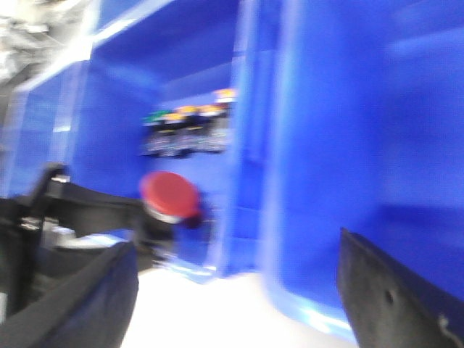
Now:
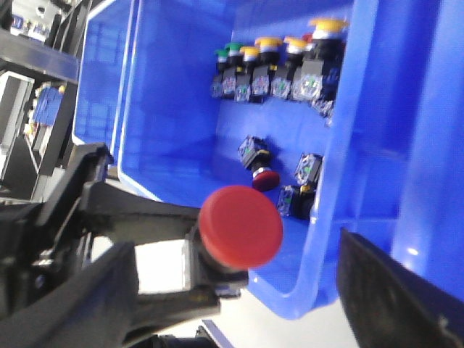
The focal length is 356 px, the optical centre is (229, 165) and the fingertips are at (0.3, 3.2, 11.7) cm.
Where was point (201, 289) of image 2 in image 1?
[144, 244]
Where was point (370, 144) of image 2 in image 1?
[253, 156]
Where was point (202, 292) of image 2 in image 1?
[144, 246]
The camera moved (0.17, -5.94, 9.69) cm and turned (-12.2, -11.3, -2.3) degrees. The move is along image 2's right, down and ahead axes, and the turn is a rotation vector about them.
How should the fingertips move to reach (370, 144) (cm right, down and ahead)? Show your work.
In image 1: (253, 156)
Lens distortion: small
With the camera's turn undone = (253, 156) rotated by (12.2, 11.3, 2.3) degrees = (329, 79)
Parallax in y = 79 - 144 = -65 px
Pixels from centre = 79 - 165 = -86 px
Depth = (focal length · move down - pixels from centre · move ahead) / parallax = (356 · (-5.94) - (-86) · 9.69) / (-65) = (-2114.64 - (-833.34)) / (-65) = -1281.3 / (-65) = 19.7 cm
Right of the camera = (x - centre x) · depth / focal length = (370 - 229) · 19.7 / 356 = 7.8 cm
Down from the camera = (y - centre y) · depth / focal length = (144 - 165) · 19.7 / 356 = -1.2 cm
From the fingertips = (right, down, depth) - fingertips = (7.8, -1.2, 19.7) - (0.3, 3.2, 11.7) = (7.5, -4.4, 8.0) cm
Between the fingers? no
